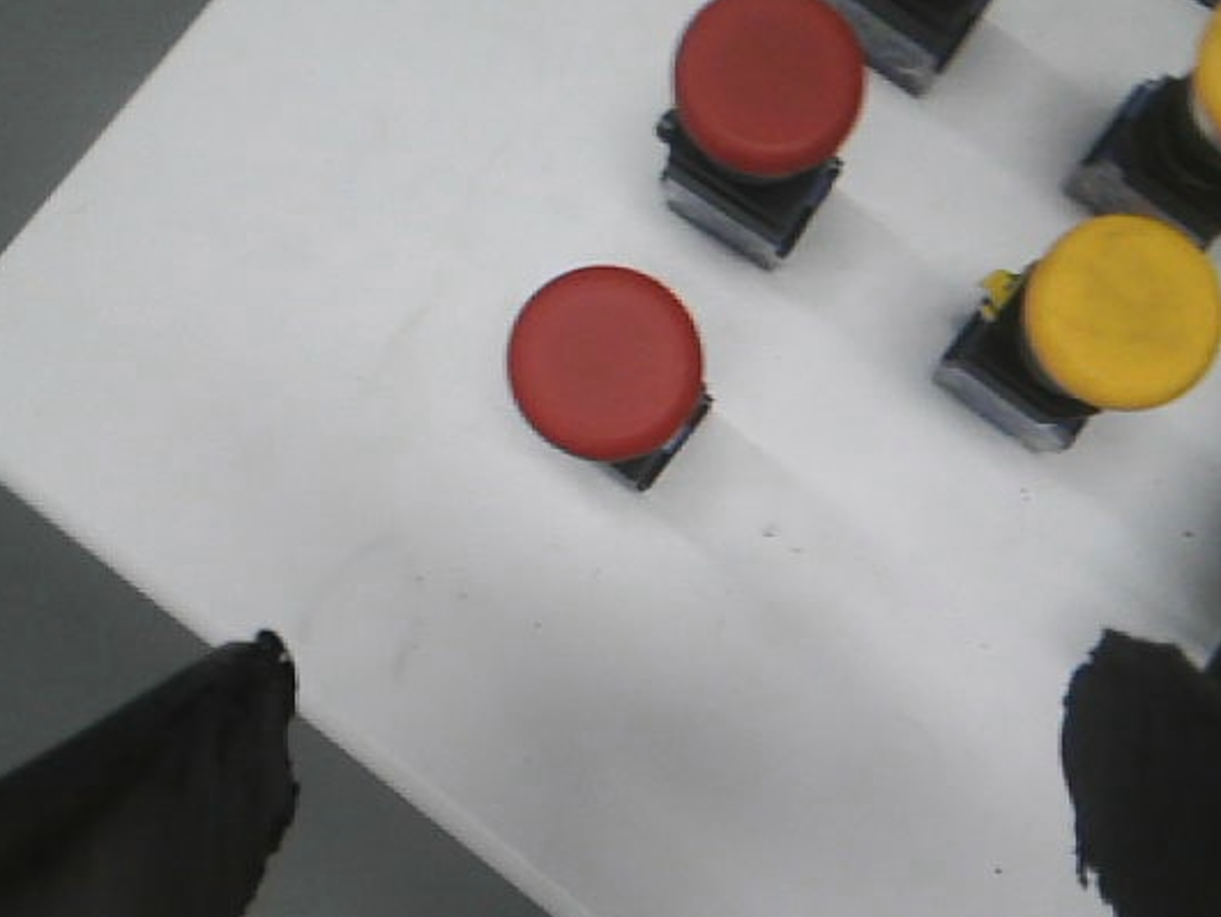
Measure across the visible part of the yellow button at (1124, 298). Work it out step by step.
Physical size ~ 3.8 cm
Endpoints: (1124, 215), (1124, 408)
Size in pixels = 408 - 215 = 193 px
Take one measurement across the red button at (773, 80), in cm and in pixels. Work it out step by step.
Physical size ~ 3.6 cm
Endpoints: (676, 80), (862, 80)
Size in pixels = 862 - 676 = 186 px
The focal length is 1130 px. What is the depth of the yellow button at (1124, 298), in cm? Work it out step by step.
Distance = focal length * physical size / size in pixels = 1130 * 3.8 / 193 = 22.2 cm
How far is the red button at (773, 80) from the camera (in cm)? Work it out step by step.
Distance = focal length * physical size / size in pixels = 1130 * 3.6 / 186 = 21.9 cm
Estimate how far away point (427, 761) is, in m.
0.282
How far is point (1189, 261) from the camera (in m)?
0.222
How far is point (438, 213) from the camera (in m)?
0.294
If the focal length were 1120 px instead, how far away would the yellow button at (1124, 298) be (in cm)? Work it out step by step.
Distance = focal length * physical size / size in pixels = 1120 * 3.8 / 193 = 22.1 cm
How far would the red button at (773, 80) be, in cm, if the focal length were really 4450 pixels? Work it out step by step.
Distance = focal length * physical size / size in pixels = 4450 * 3.6 / 186 = 86.1 cm
